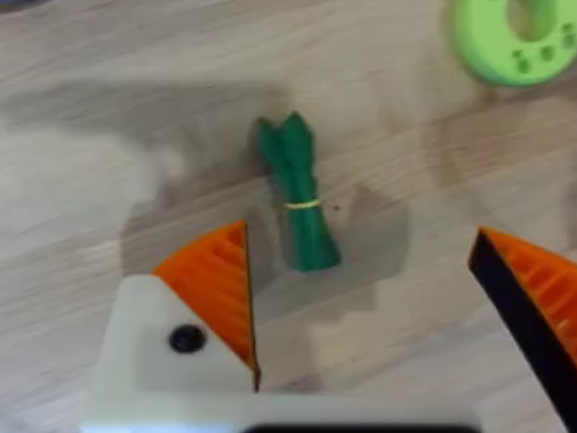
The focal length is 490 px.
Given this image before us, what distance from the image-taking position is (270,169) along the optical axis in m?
0.31

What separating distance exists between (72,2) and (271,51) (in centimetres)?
11.7

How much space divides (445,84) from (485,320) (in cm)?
16.9

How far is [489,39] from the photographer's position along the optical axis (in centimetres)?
31.9

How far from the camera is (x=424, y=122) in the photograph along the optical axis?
0.33 m

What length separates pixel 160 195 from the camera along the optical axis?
290mm

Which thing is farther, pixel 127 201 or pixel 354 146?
pixel 354 146

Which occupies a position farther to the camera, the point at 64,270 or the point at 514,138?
the point at 514,138

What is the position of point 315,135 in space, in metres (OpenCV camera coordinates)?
(0.017, -0.052, 0.313)

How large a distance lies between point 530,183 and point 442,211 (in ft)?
0.23

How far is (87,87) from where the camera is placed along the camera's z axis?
0.892 ft

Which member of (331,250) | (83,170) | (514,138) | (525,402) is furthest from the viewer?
(525,402)

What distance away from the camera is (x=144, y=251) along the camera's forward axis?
292 millimetres

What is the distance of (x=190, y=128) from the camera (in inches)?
11.46

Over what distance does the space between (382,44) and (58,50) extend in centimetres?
19.8

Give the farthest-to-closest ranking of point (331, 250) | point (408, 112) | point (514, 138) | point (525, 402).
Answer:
point (525, 402)
point (514, 138)
point (408, 112)
point (331, 250)

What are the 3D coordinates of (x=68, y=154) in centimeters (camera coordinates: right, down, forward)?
(-12.7, -3.6, 27.3)

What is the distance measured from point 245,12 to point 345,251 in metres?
0.16

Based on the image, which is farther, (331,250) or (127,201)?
(331,250)

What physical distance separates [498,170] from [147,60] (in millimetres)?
247

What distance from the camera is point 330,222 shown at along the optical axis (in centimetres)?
32.2

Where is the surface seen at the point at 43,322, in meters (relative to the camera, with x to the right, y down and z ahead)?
(-0.147, 0.064, 0.280)

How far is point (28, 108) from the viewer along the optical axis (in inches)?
10.41
